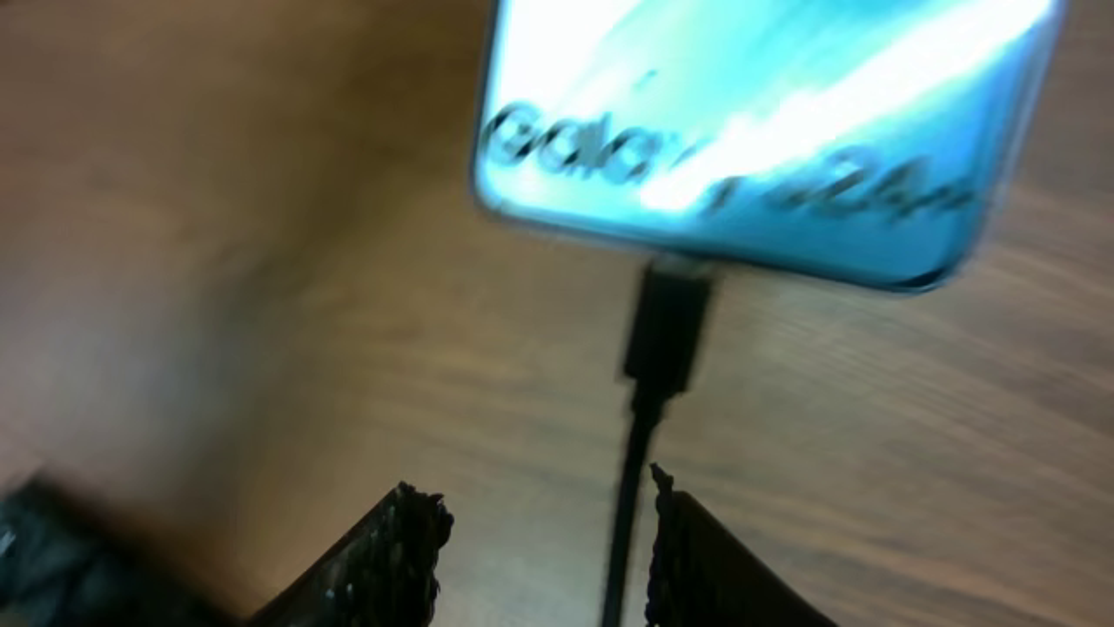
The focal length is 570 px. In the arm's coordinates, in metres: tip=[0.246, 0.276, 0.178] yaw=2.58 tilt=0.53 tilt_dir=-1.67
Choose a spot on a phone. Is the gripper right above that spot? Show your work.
Phone: pixel (775, 133)
Spot straight below the gripper: (650, 399)
Error right in the image ~ 0.035 m
Error up in the image ~ 0.060 m
Image right, in the arm's axes = (cos(yaw), sin(yaw)) = (cos(2.58), sin(2.58)) = (-0.846, 0.533)
Image up, in the arm's axes = (-sin(yaw), cos(yaw)) = (-0.533, -0.846)
Move = error right * image right + error up * image up = 0.035 * (-0.846, 0.533) + 0.060 * (-0.533, -0.846) = (-0.062, -0.032) m
Goal = tip + move = (0.246, 0.276) + (-0.062, -0.032) = (0.184, 0.244) m
Distance to move = sqrt((-0.062)**2 + (-0.032)**2) = 0.070 m
Lined up (within 0.02 m)? 0.070 >= 0.02, so no
